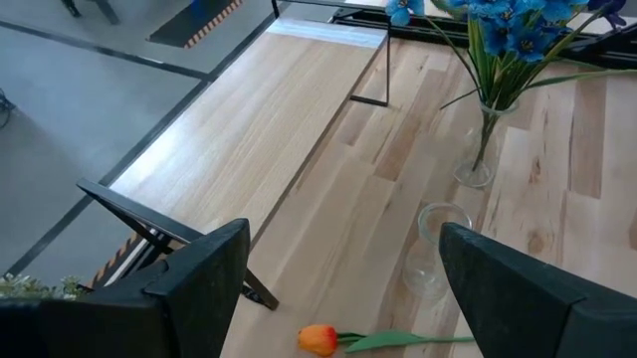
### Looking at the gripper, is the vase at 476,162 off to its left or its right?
right

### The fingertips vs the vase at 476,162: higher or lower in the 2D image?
In the 2D image, the fingertips appear lower than the vase at 476,162.

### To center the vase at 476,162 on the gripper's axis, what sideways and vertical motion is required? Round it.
Move the gripper 22 cm to the right and 8 cm down.

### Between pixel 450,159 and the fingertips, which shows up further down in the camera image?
The fingertips are further down in the camera image.

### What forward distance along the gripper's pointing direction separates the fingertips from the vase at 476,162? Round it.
37 cm more.

